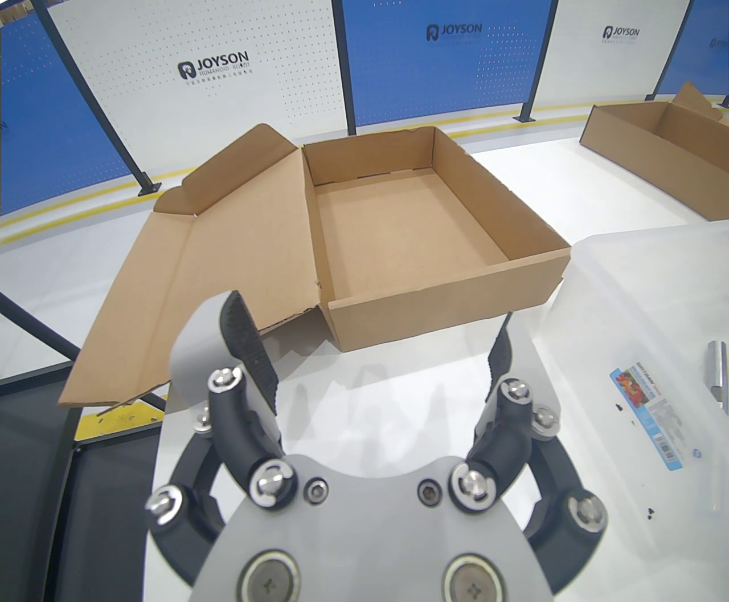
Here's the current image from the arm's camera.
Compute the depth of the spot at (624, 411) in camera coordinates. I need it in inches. 6.4 in.
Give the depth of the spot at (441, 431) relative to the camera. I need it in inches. 8.2 in.
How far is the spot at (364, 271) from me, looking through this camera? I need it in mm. 329 mm.
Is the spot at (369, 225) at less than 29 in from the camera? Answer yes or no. Yes.
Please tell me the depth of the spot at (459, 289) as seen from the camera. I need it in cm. 21.9 cm.
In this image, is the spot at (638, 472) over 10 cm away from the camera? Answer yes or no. Yes.
